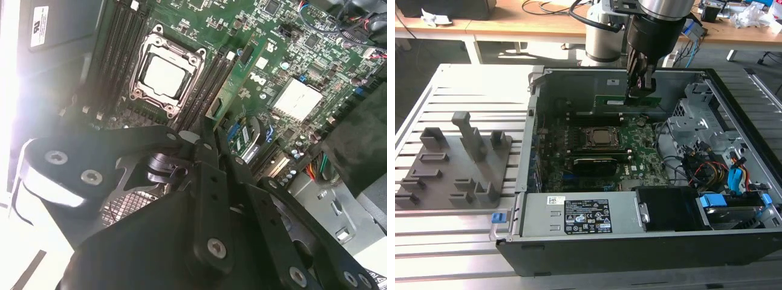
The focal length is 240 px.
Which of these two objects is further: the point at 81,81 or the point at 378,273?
the point at 81,81

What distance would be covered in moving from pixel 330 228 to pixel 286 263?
24.3 centimetres

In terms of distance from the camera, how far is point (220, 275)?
0.062 metres

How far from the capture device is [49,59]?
216mm

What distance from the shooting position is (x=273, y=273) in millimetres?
67

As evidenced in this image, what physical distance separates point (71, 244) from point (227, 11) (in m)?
0.267

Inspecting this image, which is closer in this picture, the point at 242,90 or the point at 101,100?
the point at 242,90

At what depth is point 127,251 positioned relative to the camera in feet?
0.204

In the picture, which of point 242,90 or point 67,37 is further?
point 242,90

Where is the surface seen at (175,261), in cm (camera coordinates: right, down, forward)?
(-0.5, 3.2, 6.5)

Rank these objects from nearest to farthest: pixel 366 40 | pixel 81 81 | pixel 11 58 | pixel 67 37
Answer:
1. pixel 11 58
2. pixel 67 37
3. pixel 366 40
4. pixel 81 81

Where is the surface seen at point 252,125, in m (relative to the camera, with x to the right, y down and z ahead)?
(0.071, -0.020, 0.284)

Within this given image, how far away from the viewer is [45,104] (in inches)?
9.75

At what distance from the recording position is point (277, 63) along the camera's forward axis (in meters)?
0.281

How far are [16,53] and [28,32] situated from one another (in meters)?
0.018

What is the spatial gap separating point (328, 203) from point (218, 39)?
233 millimetres

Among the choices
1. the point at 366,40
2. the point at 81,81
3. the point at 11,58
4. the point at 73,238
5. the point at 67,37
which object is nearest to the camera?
the point at 73,238

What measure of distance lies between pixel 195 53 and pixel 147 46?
5.7cm

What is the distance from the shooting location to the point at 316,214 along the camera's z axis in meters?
0.295

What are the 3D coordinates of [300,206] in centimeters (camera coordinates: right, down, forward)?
(5.2, 3.0, 11.3)

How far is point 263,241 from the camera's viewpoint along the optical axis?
7.6cm

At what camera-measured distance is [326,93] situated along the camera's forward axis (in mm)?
293

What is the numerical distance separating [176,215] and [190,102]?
247 millimetres
